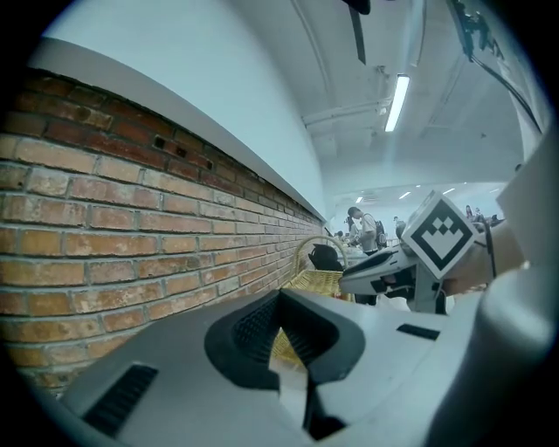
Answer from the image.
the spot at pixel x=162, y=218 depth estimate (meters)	0.292
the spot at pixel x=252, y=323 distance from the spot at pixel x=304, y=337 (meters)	0.037
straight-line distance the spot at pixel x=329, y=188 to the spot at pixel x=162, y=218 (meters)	3.463
